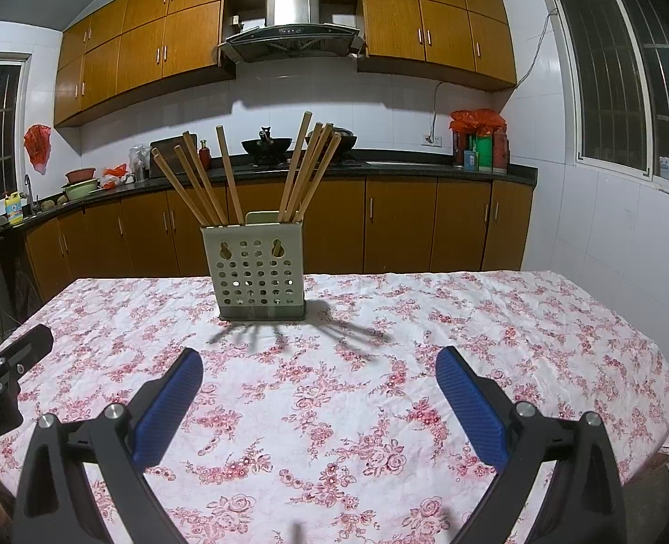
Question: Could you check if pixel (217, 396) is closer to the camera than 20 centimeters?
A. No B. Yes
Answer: A.

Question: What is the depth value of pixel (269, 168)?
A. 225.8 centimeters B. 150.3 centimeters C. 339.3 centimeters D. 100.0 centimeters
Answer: B.

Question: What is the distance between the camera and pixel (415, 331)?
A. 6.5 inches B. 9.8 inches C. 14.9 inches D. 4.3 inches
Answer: C.

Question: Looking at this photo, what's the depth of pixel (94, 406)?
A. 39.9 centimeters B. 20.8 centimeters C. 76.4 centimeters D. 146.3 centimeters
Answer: B.

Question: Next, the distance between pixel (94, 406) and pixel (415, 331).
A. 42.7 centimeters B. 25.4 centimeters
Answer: A.

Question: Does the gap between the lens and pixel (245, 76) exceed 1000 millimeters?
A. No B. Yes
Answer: B.

